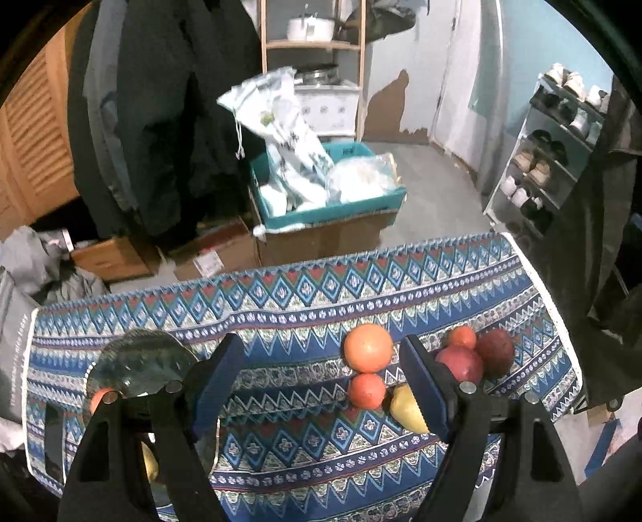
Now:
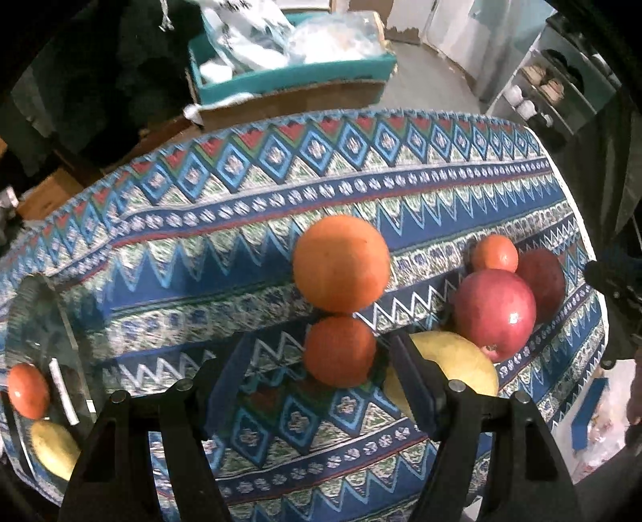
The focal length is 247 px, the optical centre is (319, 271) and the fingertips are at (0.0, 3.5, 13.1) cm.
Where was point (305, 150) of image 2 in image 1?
[347, 282]
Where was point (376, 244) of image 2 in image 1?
[386, 338]
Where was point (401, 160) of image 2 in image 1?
[404, 285]
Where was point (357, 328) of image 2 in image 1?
[376, 379]
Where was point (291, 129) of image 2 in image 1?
[339, 268]
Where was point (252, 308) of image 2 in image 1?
[319, 370]
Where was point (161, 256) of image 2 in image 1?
[266, 338]
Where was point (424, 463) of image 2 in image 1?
[419, 465]
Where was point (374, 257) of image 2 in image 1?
[385, 345]
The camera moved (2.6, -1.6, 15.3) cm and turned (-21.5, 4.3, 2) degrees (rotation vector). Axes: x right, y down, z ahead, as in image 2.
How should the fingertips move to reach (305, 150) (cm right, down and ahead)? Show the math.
Match in image 1: (347, 282)
Lens distortion: too large to triangulate
Estimated depth ≈ 19.4 cm
Right of the camera ≈ -1.2 cm
Down from the camera ≈ -10.3 cm
Offset = (right, down, depth) - fingertips = (-1.2, -10.3, 19.4) - (0.0, 3.5, 13.1) = (-1.2, -13.8, 6.3) cm
Between the fingers? no
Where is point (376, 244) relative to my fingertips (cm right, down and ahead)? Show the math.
Match in image 1: (386, 338)
Lens distortion: too large to triangulate
Estimated depth ≈ 13.9 cm
Right of the camera = (x - centre x) * depth / focal length = (376 - 319) * 13.9 / 247 = 3.2 cm
Down from the camera = (y - centre y) * depth / focal length = (244 - 271) * 13.9 / 247 = -1.5 cm
Offset = (right, down, depth) - fingertips = (3.2, -1.5, 13.9) - (0.0, 3.5, 13.1) = (3.2, -5.0, 0.8) cm
Between the fingers? no
